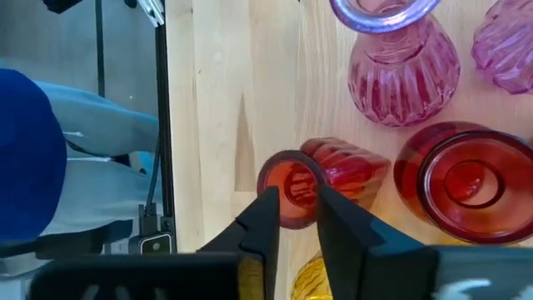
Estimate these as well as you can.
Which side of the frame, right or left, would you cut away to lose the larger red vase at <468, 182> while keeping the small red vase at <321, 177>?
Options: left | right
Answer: right
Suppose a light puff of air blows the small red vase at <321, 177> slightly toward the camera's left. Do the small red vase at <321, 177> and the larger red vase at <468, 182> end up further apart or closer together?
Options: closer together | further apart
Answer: further apart
